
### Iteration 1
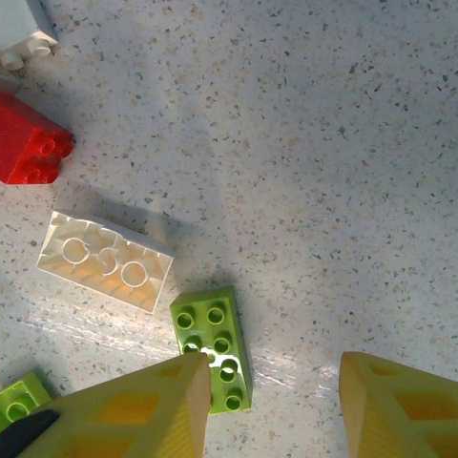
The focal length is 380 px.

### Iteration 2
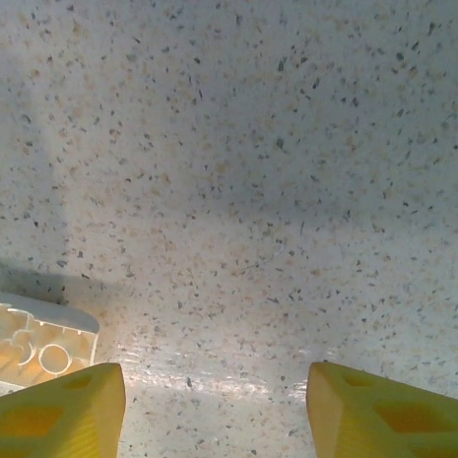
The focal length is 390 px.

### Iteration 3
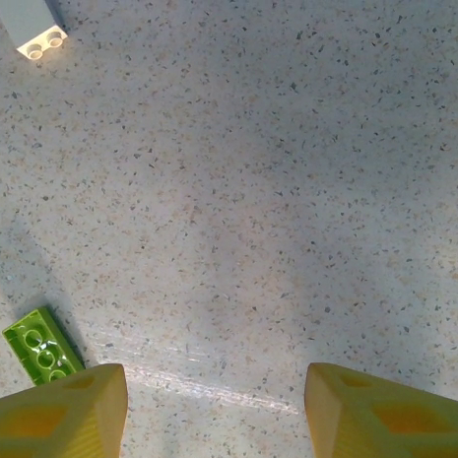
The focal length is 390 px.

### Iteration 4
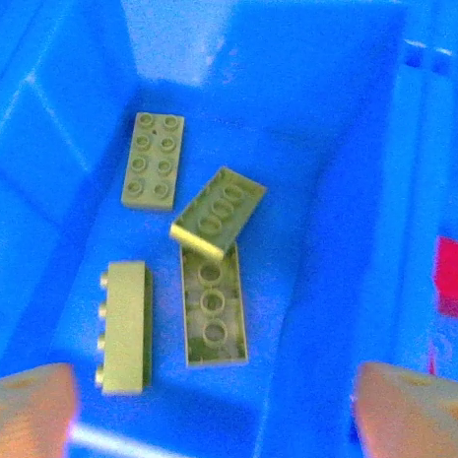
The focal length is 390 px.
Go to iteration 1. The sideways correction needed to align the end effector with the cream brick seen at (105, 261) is 8 centimetres left.
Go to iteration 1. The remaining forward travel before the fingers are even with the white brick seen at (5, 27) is 13 centimetres.
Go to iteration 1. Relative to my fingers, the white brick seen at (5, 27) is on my left.
